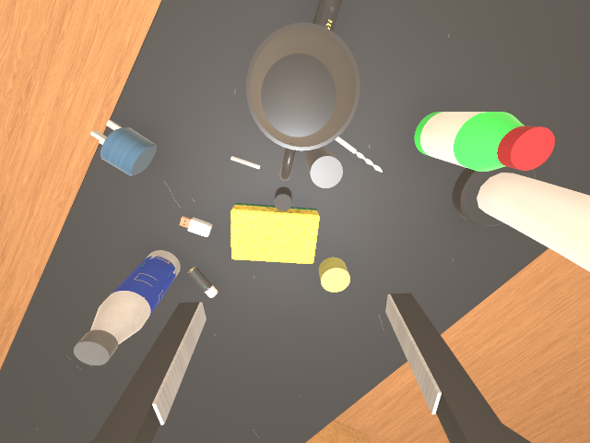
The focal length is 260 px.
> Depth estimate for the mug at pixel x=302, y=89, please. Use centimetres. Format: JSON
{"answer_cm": 27.6}
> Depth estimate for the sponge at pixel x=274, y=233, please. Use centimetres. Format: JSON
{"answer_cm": 31.9}
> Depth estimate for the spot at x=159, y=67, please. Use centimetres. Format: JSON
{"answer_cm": 26.8}
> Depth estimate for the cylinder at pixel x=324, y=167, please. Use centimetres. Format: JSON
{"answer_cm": 23.6}
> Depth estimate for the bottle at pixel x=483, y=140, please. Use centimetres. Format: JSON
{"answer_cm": 20.4}
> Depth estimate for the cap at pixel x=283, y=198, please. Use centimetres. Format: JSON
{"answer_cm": 29.6}
